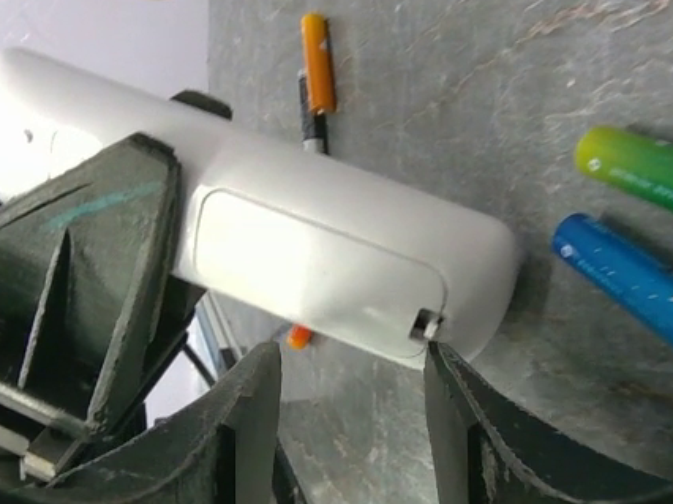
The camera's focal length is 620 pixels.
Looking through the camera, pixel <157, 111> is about 5.9 inches away.
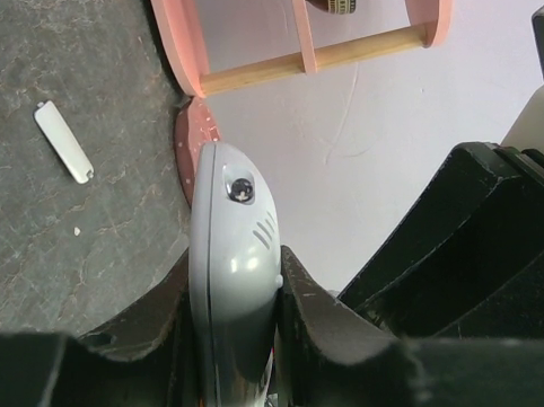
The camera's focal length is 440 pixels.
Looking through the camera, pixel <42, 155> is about 11.3 inches away.
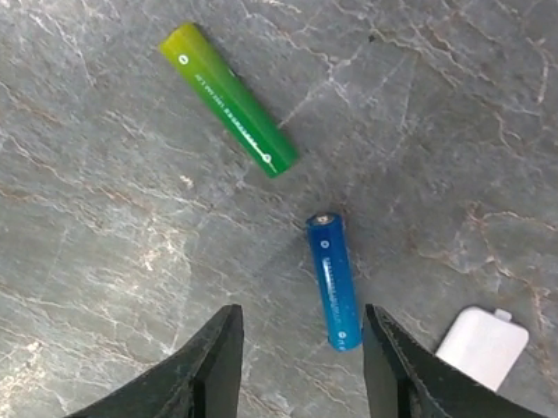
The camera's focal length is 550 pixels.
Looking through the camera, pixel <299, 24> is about 5.5 inches away.
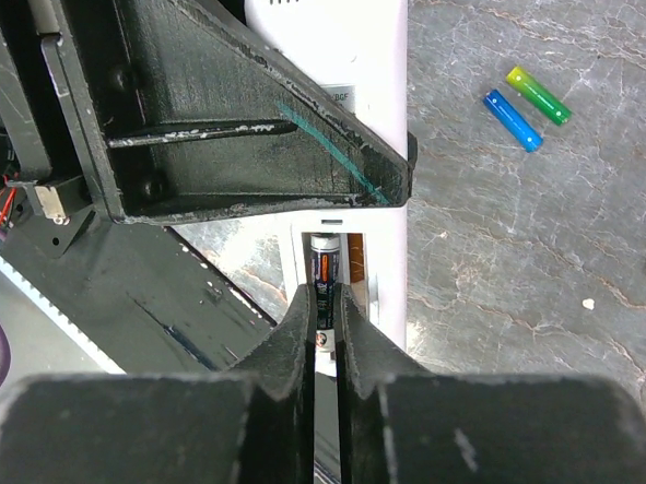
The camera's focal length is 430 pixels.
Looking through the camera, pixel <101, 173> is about 4.5 inches away.
